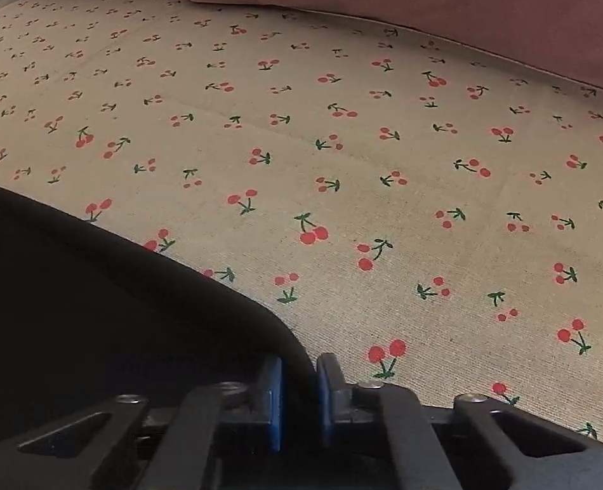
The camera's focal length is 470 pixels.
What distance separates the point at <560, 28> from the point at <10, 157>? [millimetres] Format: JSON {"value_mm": 349}
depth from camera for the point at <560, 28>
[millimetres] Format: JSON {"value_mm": 233}
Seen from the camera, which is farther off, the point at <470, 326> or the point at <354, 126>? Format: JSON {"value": "point at <354, 126>"}
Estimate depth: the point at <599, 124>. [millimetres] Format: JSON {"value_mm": 242}
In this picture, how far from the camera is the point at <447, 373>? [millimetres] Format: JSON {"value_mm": 154}
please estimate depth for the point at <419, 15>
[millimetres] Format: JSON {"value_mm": 278}
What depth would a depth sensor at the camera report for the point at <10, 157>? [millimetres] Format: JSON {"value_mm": 250}
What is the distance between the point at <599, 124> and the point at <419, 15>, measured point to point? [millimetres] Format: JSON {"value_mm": 137}
